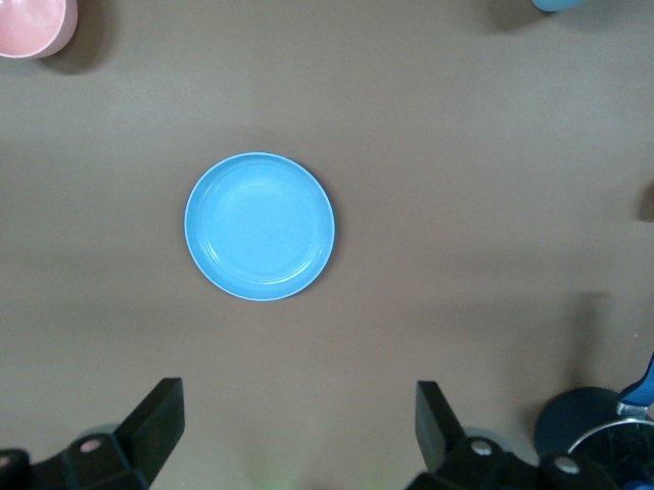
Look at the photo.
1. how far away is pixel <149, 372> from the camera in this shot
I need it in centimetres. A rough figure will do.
Close to 61 centimetres.
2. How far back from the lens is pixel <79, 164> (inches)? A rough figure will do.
21 inches from the camera.
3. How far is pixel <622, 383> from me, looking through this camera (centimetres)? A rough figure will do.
Depth: 58 centimetres.
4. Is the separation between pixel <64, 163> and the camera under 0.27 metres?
No
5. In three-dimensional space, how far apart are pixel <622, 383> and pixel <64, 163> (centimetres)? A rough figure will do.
Roughly 86 centimetres in a straight line.
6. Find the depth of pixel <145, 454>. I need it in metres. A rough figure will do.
It's roughly 0.12 metres from the lens.
